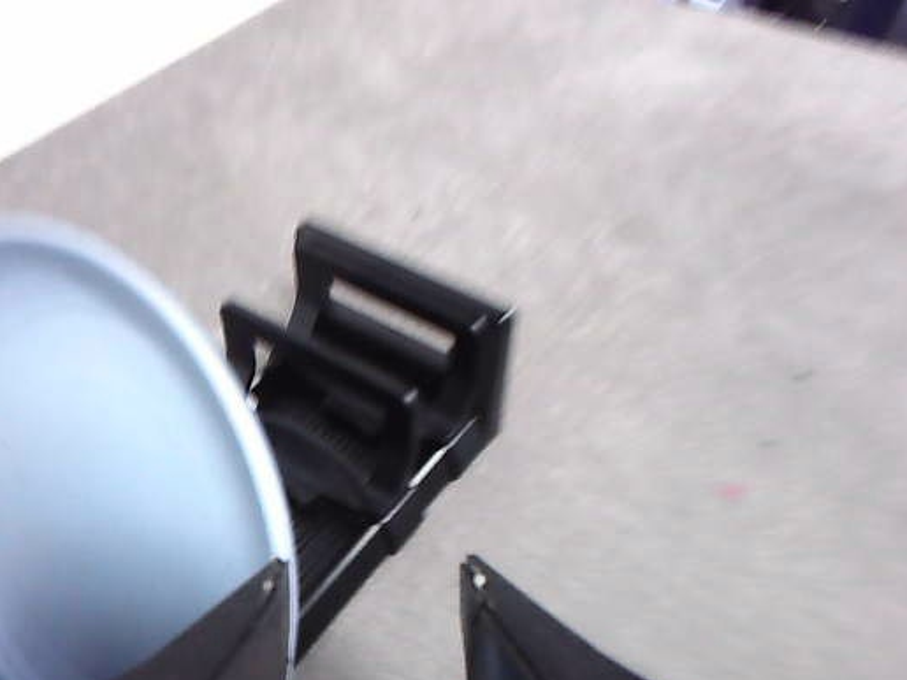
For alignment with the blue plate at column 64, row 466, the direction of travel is left.
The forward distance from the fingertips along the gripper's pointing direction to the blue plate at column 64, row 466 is 0.139 m.
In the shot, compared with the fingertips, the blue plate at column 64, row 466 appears higher.
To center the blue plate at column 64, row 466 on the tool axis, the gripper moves 0.107 m to the left and 0.039 m down.
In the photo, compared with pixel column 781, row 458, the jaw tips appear lower.
